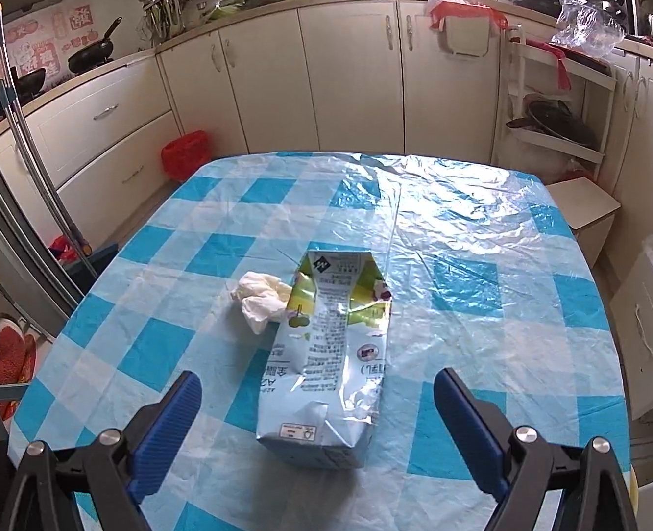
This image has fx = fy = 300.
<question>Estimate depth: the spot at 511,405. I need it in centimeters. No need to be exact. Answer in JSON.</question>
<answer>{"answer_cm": 14}</answer>
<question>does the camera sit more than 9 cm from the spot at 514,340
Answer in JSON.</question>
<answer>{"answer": true}</answer>
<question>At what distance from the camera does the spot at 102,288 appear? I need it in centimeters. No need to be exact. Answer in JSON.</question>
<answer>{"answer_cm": 26}</answer>
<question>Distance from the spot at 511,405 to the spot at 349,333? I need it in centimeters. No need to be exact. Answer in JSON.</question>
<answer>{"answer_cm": 11}</answer>
